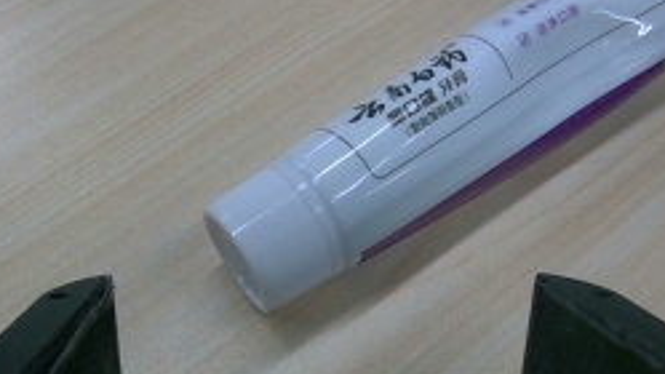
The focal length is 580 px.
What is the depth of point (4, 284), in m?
0.142
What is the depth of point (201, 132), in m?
0.161
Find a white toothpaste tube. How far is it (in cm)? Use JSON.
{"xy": [524, 81], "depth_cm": 13.3}
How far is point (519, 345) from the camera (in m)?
0.130
